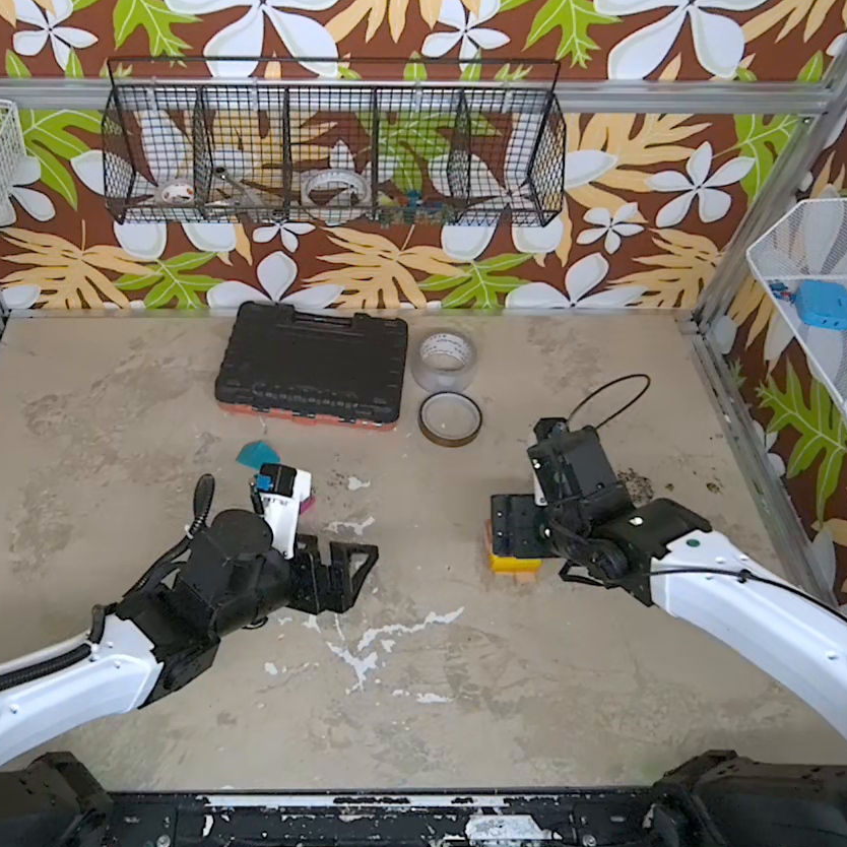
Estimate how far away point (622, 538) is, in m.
0.61
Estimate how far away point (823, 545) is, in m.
1.00
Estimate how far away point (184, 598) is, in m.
0.66
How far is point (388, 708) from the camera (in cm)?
84.5
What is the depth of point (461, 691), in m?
0.86
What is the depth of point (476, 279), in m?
1.22
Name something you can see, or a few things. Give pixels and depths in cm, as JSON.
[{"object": "black tool case", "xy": [341, 371], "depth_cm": 108.7}, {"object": "brown tape roll", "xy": [448, 418], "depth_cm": 109.3}, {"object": "clear tape roll", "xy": [445, 360], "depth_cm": 116.4}, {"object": "blue object in basket", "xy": [823, 304], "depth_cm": 87.3}]
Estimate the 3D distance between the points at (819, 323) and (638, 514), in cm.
43.5
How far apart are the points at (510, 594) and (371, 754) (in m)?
0.26
